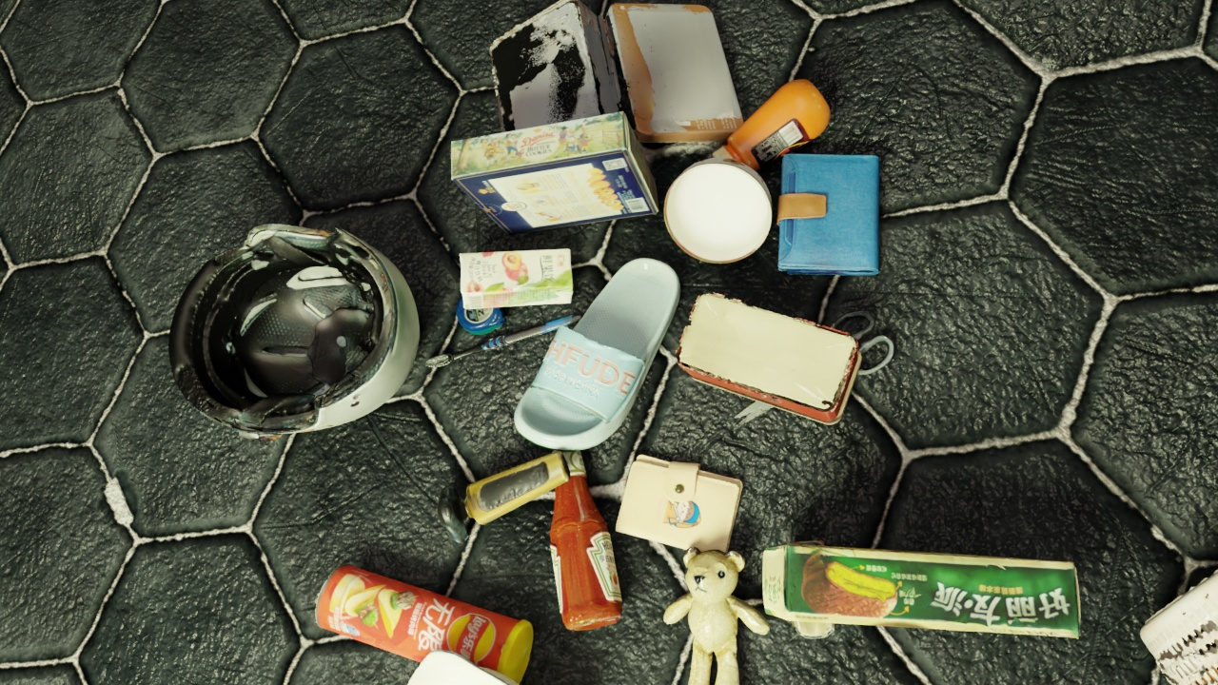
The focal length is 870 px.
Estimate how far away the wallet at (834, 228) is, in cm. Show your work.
Edge pixels: (828, 154), (828, 274)
Actual size across the view ≈ 12.8 cm
Apparent size = 274 − 154 = 120 px
Depth = focal length × actual size ÷ apparent size = 870 × 12.8 ÷ 120 = 92.8 cm
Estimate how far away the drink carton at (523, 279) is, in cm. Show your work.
Edge pixels: (460, 281), (572, 275)
Actual size across the view ≈ 12.4 cm
Apparent size = √((572 − 460)² + (281 − 275)²) = 112 px
Depth = focal length × actual size ÷ apparent size = 870 × 12.4 ÷ 112 = 96.3 cm
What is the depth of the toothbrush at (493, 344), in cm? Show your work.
Edge pixels: (426, 365), (580, 316)
Actual size across the view ≈ 18.2 cm
Apparent size = √((580 − 426)² + (365 − 316)²) = 162 px
Depth = focal length × actual size ÷ apparent size = 870 × 18.2 ÷ 162 = 97.7 cm
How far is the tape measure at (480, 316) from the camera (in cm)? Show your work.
Edge pixels: (456, 315), (504, 322)
Actual size across the view ≈ 5.6 cm
Apparent size = √((504 − 456)² + (322 − 315)²) = 49 px
Depth = focal length × actual size ÷ apparent size = 870 × 5.6 ÷ 49 = 99.4 cm
